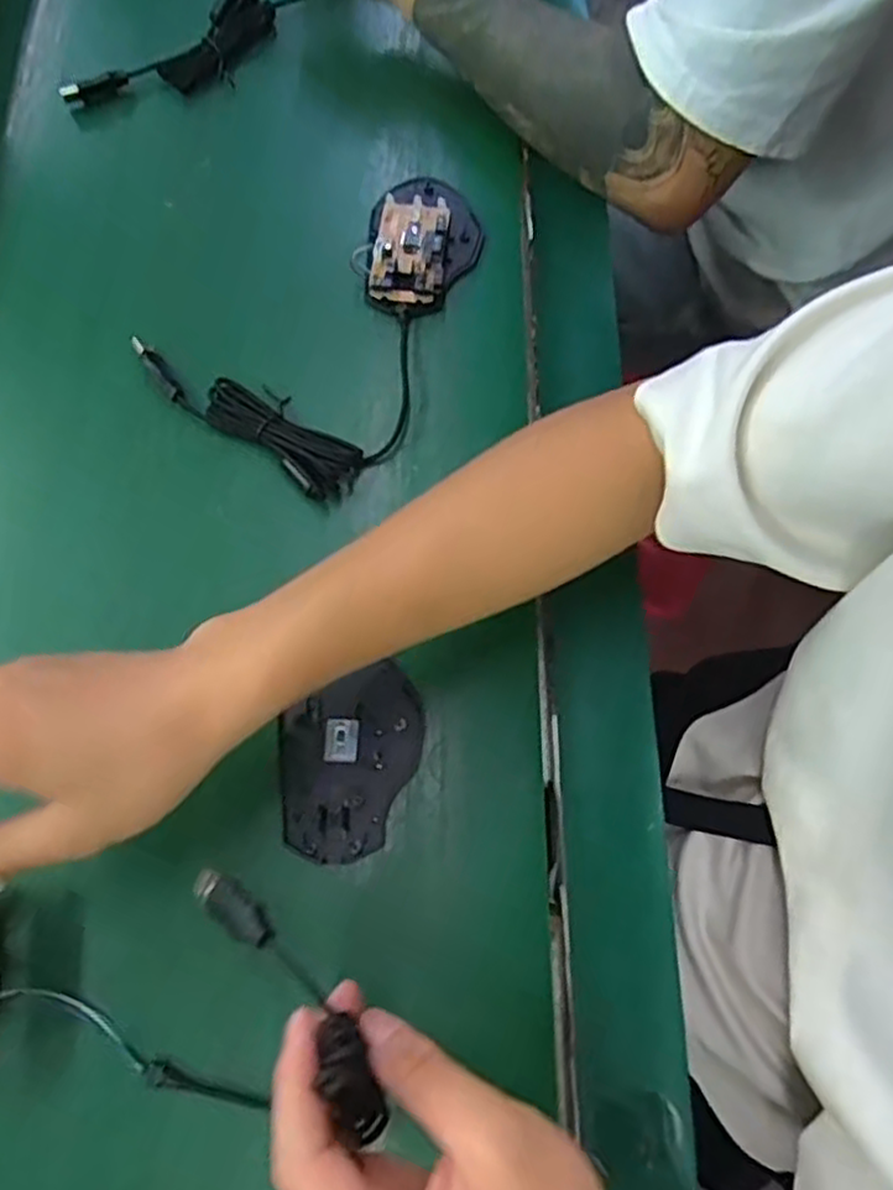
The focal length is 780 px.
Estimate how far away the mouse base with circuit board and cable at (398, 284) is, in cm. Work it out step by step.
Edge pixels: (172, 403), (481, 226)
Actual span ≈ 22.3 cm
Span in the image = √((481 - 172)² + (403 - 226)²) = 356 px
Distance from the camera = focal length · actual span / span in the image = 780 · 22.3 / 356 = 48.9 cm
